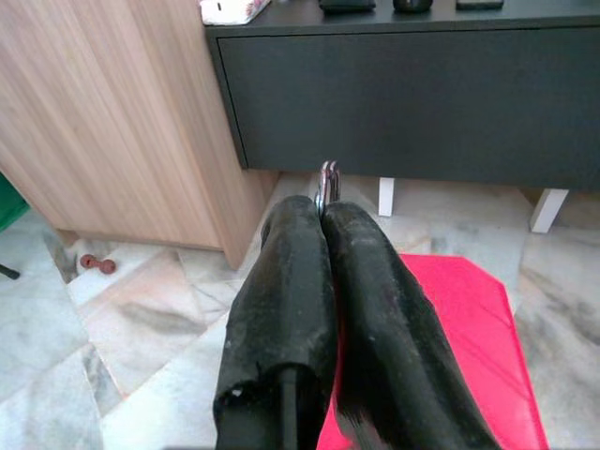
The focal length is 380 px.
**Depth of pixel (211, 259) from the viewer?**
It's 1.066 m away.

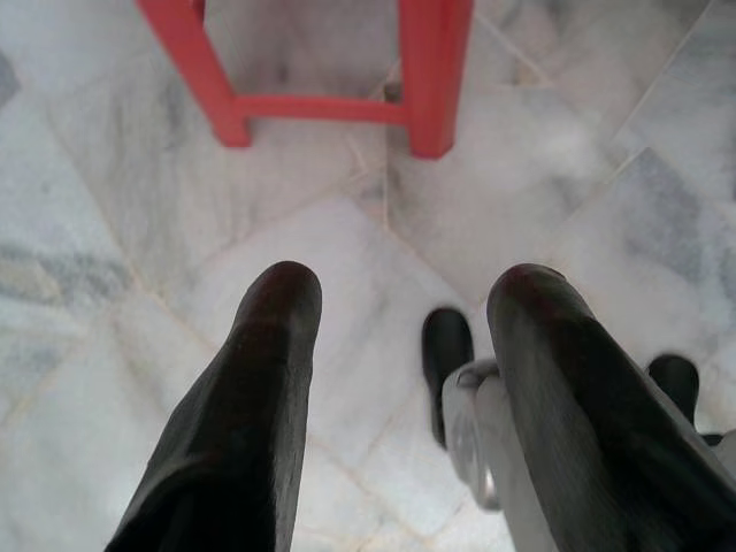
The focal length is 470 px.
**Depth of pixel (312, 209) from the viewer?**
It's 0.676 m away.

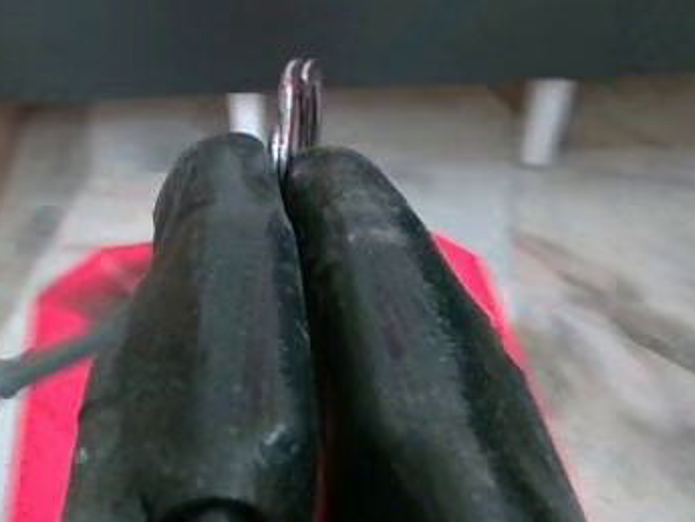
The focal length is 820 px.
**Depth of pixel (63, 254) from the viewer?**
It's 1.051 m away.

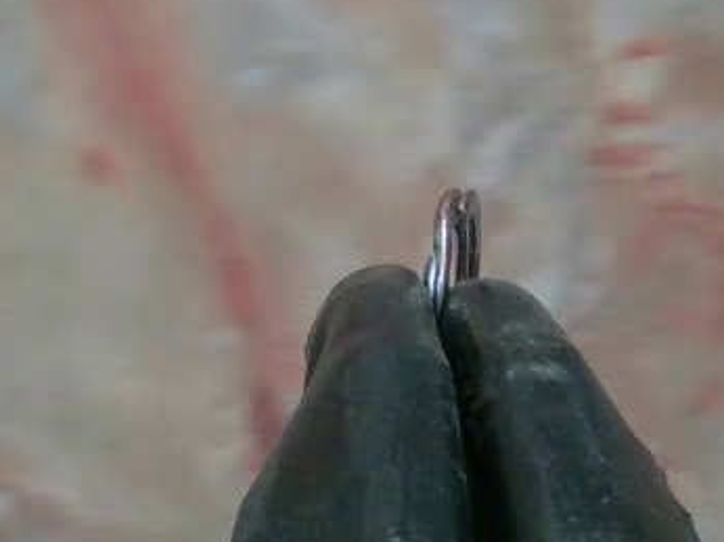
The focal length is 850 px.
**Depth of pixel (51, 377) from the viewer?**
It's 0.301 m away.

